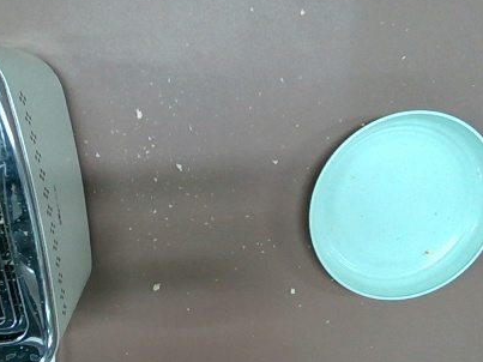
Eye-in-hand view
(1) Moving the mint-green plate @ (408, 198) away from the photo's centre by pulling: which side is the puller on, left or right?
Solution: right
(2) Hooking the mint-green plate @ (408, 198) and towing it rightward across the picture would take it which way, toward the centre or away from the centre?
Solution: away from the centre
